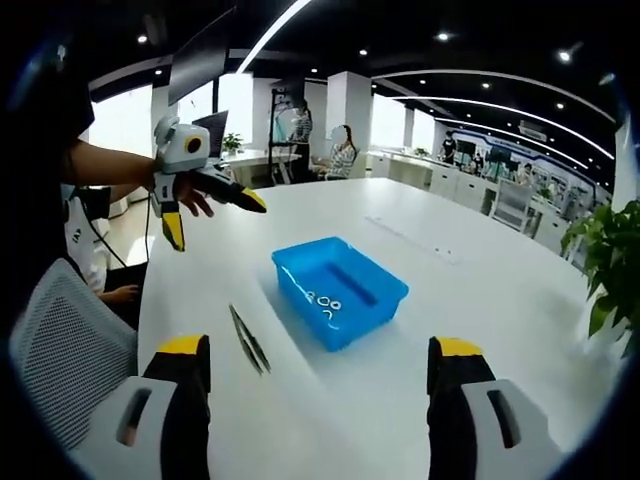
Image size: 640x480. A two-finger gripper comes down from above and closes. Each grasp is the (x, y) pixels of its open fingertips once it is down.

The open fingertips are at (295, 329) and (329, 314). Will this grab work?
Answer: Yes

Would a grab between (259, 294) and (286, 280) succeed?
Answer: No

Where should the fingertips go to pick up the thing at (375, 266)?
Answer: [[279, 304], [304, 286]]

